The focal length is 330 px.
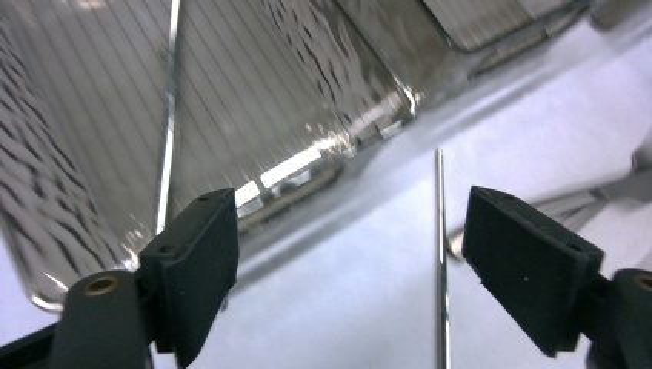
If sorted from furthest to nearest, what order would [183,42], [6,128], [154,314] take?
[183,42]
[6,128]
[154,314]

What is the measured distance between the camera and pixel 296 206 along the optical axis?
0.661 feet

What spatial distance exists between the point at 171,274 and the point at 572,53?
32.5cm

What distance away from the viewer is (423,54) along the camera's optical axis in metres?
0.172

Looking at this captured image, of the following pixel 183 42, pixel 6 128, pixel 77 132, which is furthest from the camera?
pixel 183 42

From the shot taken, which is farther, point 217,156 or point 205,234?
point 217,156

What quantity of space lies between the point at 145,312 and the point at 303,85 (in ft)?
0.603

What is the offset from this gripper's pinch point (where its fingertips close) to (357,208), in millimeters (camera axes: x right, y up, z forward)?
(10, -7, 93)

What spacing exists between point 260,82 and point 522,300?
7.52 inches

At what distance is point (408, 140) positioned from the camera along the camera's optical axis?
0.223 metres

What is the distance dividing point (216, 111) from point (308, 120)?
0.058 metres

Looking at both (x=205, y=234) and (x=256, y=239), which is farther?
(x=256, y=239)

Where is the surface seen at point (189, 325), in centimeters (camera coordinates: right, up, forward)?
(-2.8, -2.9, 6.8)

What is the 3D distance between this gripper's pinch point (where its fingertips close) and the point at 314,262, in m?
0.091

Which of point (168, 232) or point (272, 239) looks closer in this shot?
point (168, 232)

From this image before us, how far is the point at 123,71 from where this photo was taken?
20.7 centimetres

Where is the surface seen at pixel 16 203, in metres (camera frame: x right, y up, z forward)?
(-0.111, -0.007, 0.119)

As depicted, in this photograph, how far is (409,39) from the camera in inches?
6.90

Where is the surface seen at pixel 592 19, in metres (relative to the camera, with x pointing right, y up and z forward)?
(0.219, 0.136, 0.272)

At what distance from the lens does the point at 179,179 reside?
0.195 metres

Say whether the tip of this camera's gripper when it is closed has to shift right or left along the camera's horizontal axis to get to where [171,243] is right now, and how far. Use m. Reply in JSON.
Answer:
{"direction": "left", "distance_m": 0.041}

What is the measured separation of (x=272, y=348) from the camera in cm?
18.0

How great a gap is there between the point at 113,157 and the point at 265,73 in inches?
4.16

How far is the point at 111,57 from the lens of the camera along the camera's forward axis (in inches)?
8.20

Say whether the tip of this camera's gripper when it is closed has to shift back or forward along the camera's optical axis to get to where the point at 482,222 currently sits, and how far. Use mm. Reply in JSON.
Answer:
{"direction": "back", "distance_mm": 22}

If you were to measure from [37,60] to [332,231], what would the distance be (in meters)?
0.207

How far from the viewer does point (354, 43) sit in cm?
15.4
